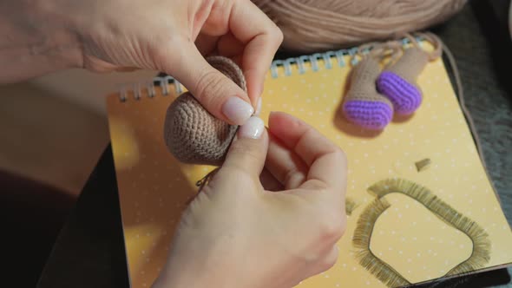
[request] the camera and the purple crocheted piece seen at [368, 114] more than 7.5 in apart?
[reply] yep
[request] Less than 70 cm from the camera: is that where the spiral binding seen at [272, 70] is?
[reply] yep
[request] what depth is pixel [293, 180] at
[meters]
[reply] 0.293
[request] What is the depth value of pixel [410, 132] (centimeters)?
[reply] 33.5
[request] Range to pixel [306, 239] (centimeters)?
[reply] 26.0
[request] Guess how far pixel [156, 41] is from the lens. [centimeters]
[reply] 28.0
